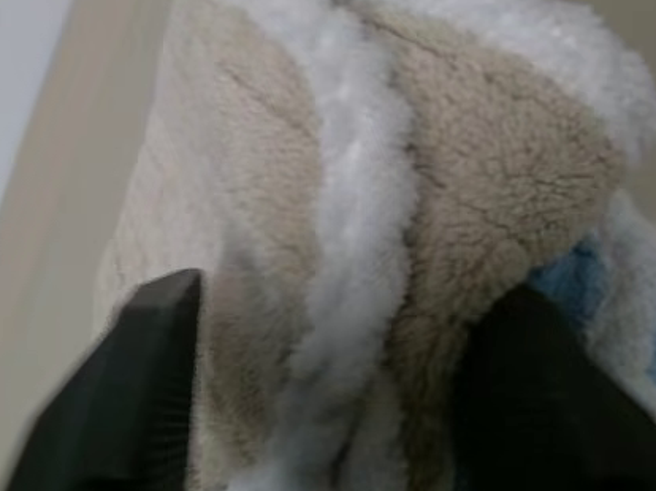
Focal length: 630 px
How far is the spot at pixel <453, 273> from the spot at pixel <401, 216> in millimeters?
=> 9
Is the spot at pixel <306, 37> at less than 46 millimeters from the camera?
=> No
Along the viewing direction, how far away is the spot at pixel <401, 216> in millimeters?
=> 75
